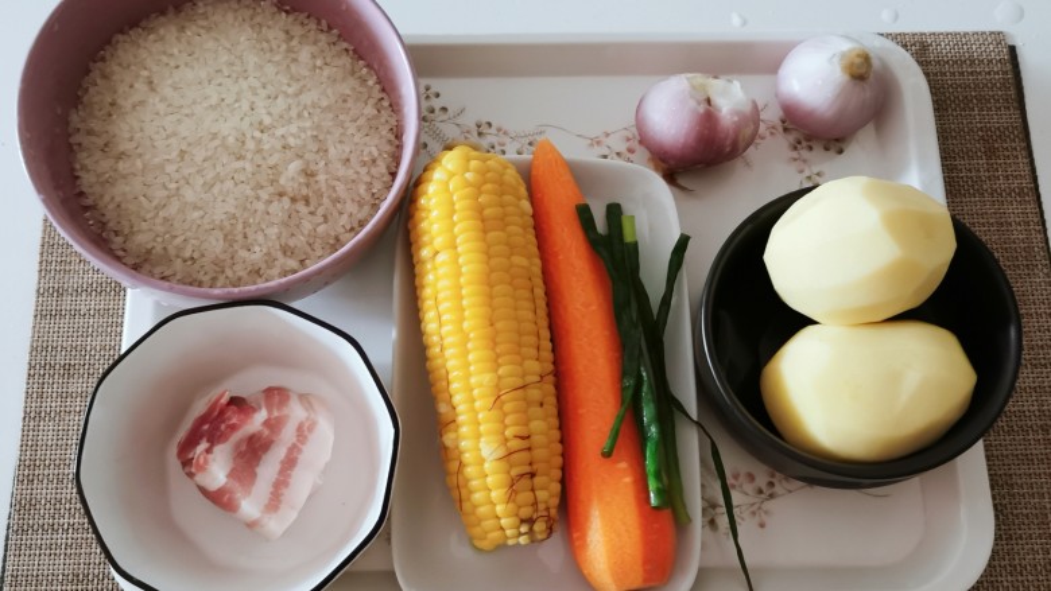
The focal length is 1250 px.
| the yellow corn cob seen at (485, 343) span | 172 millimeters |
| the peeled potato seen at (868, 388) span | 87 millimeters |
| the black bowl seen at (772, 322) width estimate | 142 millimeters |
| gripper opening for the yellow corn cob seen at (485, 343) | 53 millimeters |
